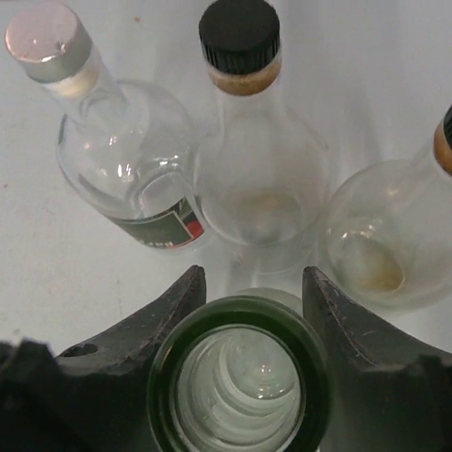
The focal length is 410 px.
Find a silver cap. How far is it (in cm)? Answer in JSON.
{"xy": [48, 40], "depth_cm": 17.4}
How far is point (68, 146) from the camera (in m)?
0.251
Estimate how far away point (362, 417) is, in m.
0.060
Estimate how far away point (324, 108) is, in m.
0.416
